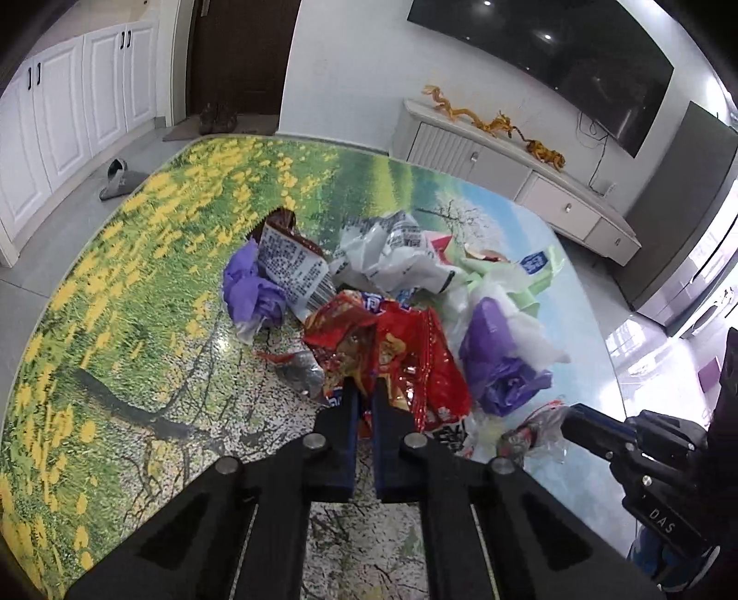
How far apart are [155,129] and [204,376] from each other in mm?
2329

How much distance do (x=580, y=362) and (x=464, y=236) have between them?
18.5 centimetres

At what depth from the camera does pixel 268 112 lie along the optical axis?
62.04 inches

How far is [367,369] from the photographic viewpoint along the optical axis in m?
0.12

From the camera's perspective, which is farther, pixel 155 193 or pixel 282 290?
pixel 155 193

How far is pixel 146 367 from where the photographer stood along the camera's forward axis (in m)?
0.14

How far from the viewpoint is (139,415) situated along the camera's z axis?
0.384 ft

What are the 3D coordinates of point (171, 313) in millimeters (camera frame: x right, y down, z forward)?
(-132, 1, 161)

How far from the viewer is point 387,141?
4.174 feet

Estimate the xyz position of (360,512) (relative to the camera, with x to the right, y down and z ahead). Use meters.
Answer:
(-0.003, 0.105, 0.120)

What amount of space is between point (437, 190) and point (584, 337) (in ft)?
0.85

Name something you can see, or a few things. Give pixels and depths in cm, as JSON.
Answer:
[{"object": "white-printed wrapper", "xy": [295, 273], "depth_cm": 17.1}, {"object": "red snack bag", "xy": [392, 350], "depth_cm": 13.6}, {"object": "purple bag", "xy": [498, 369], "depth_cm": 13.4}]

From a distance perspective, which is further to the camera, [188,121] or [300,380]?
[188,121]

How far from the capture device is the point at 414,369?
13.8 cm

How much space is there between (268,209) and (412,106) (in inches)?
43.80

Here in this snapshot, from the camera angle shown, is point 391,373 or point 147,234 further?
point 147,234

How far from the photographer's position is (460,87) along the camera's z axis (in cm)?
98.3

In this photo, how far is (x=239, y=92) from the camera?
1.42 metres
